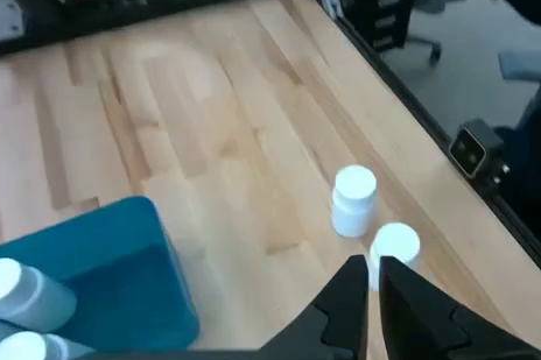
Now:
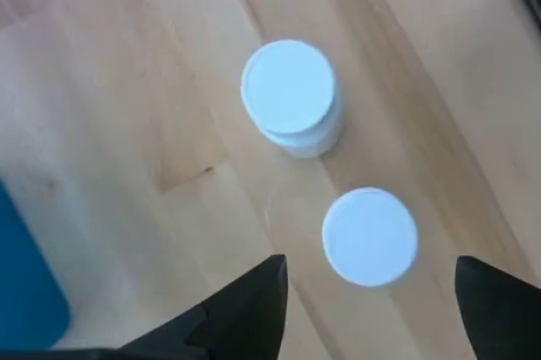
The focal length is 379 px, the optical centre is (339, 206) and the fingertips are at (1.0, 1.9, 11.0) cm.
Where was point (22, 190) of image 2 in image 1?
[183, 254]
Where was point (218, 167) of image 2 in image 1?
[301, 243]
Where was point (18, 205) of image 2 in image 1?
[179, 263]
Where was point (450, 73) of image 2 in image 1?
[428, 202]
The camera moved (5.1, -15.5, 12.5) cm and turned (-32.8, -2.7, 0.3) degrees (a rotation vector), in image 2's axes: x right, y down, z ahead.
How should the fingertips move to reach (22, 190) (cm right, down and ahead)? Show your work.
In image 1: (183, 254)
Lens distortion: small
Without the rotation = (183, 254) rotated by (32.8, 2.7, -0.3) degrees = (189, 27)
Disparity in x = 189 - 22 = 167 px
Pixels from centre = 189 - 339 = -150 px
Depth = (focal length * move right - pixels from centre * move ahead) / disparity = (379 * 5.1 - (-150) * 12.5) / 167 = (1932.9 - (-1875)) / 167 = 3807.9 / 167 = 22.8 cm
Right of the camera ~ -19.3 cm
Down from the camera ~ -1.0 cm
From the fingertips = (right, down, depth) - fingertips = (-19.3, -1.0, 22.8) - (1.0, 1.9, 11.0) = (-20.3, -2.9, 11.8) cm
Would the fingertips close on that exact spot? no
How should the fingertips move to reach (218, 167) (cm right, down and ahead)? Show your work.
In image 1: (301, 243)
Lens distortion: small
Without the rotation = (301, 243) rotated by (32.8, 2.7, -0.3) degrees = (316, 11)
Disparity in y = 11 - 167 = -156 px
Pixels from centre = 11 - 206 = -195 px
Depth = (focal length * move down - pixels from centre * move ahead) / disparity = (379 * (-15.5) - (-195) * 12.5) / (-156) = (-5874.5 - (-2437.5)) / (-156) = -3437 / (-156) = 22.0 cm
Right of the camera = (x - centre x) * depth / focal length = (218 - 339) * 22.0 / 379 = -7.0 cm
Down from the camera = (y - centre y) * depth / focal length = (167 - 206) * 22.0 / 379 = -2.3 cm
From the fingertips = (right, down, depth) - fingertips = (-7.0, -2.3, 22.0) - (1.0, 1.9, 11.0) = (-8.0, -4.2, 11.0) cm
Would the fingertips close on that exact spot? no
